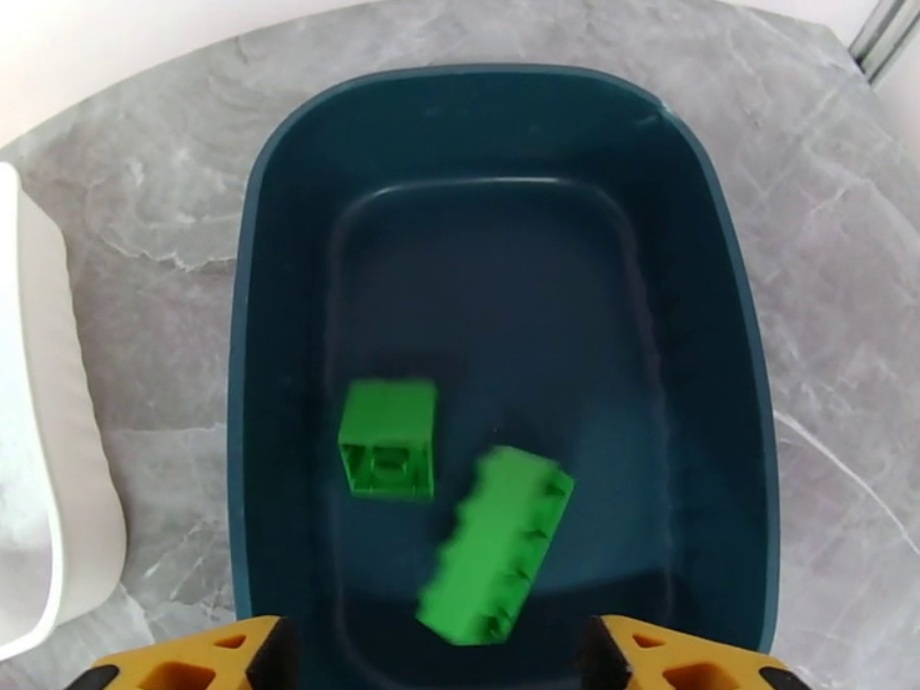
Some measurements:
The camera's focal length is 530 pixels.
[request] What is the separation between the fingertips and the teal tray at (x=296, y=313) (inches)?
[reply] 5 inches
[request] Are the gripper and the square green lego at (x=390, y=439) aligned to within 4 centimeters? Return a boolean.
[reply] true
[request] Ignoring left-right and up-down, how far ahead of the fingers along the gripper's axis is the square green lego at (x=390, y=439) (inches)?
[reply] 3 inches
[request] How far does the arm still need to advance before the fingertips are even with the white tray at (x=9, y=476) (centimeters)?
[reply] 11 centimeters
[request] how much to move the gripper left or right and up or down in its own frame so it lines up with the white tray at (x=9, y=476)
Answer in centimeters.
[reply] 23 centimeters to the left, then 6 centimeters down
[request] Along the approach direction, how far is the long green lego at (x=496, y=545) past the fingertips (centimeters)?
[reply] 6 centimeters
